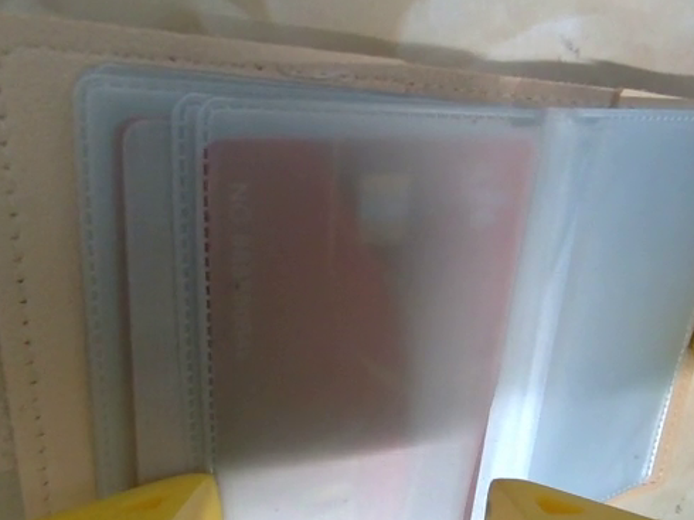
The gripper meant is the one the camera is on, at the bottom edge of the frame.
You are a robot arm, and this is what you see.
- End effector frame, image vertical: up or down toward the sleeves at <371, 337>?
- up
- What lateral offset separates the sleeves at <371, 337> from the gripper's fingertips? Use cm.
- right: 0.3 centimeters
- How far ahead along the tool axis is the sleeves at <371, 337> from the TCP? Use cm.
- 1.5 centimeters
